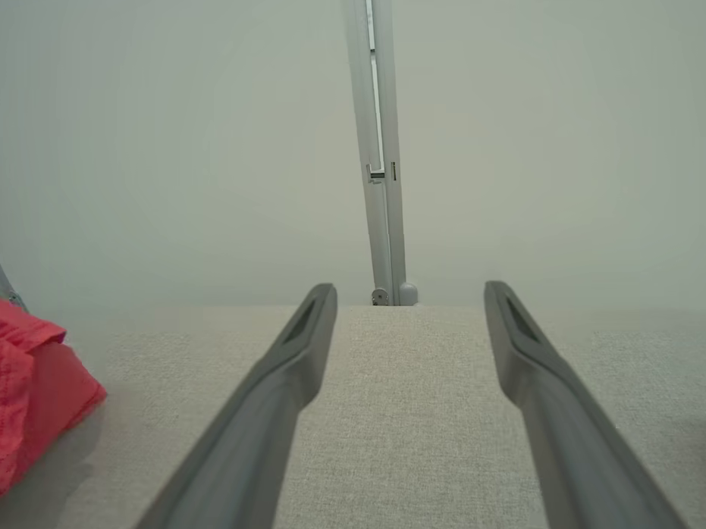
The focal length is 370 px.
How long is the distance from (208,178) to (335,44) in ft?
1.18

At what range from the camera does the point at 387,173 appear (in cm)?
70.5

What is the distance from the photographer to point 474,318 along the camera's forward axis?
0.44m

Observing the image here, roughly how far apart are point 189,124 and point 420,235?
19.26 inches

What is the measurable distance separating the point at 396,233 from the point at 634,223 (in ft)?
1.46

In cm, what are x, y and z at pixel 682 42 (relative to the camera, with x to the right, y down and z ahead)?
(50.4, -34.4, 50.2)

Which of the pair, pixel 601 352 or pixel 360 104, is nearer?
pixel 601 352

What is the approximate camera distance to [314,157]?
71.3 cm

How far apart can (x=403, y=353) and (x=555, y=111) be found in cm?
49.5

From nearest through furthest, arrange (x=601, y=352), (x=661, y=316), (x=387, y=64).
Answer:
1. (x=601, y=352)
2. (x=661, y=316)
3. (x=387, y=64)

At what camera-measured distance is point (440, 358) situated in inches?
14.71

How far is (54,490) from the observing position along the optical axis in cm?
29.6

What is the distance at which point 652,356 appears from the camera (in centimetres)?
33.8

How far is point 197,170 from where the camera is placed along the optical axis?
0.78 meters

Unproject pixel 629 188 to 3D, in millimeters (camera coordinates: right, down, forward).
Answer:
(489, -135, 606)

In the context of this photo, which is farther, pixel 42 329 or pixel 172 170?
pixel 172 170

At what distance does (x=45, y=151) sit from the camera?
83.8 centimetres

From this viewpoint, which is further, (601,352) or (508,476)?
(601,352)

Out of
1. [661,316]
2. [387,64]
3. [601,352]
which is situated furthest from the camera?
[387,64]

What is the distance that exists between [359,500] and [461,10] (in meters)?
0.67

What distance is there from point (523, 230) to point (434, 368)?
44.2 cm

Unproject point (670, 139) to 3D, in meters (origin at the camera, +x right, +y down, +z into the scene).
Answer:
(0.530, -0.210, 0.559)

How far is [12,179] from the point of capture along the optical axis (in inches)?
35.00
